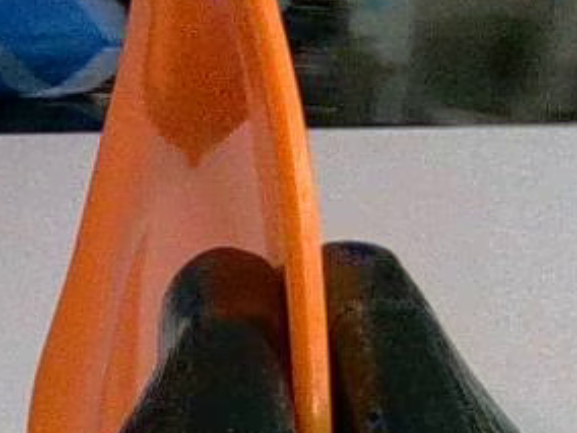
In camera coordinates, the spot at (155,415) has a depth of 0.065 meters.
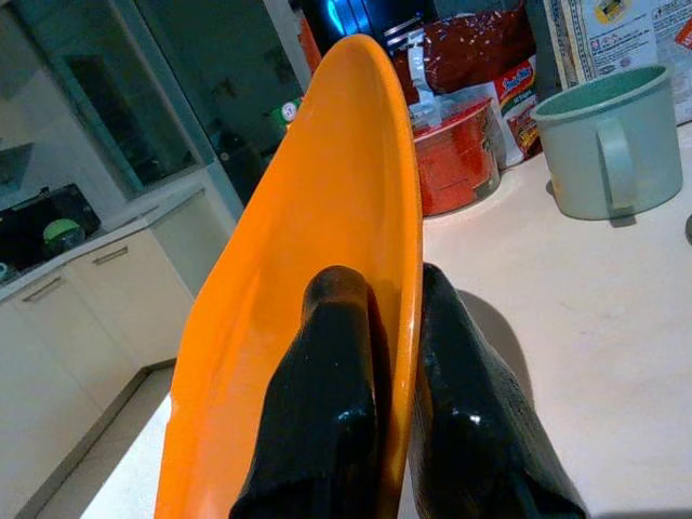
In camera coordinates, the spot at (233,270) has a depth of 0.251 meters.
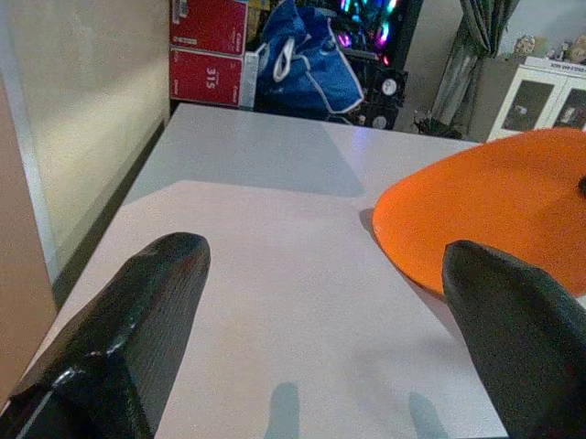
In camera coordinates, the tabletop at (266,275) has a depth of 0.328 meters.
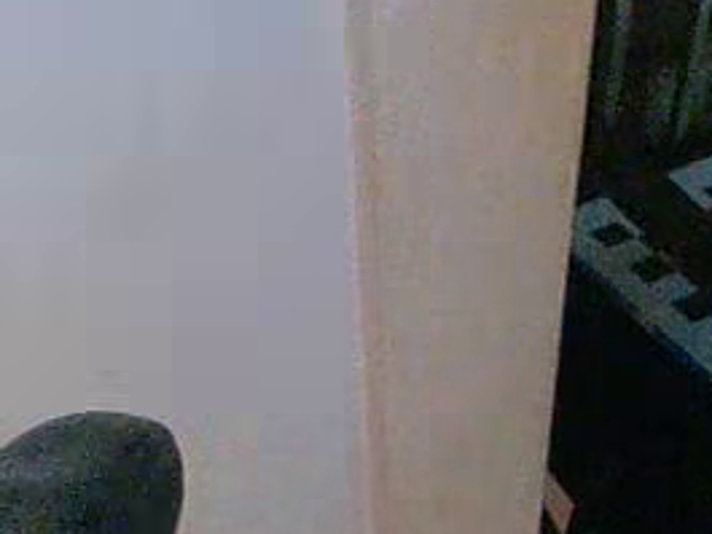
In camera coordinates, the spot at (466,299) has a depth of 0.495 meters.
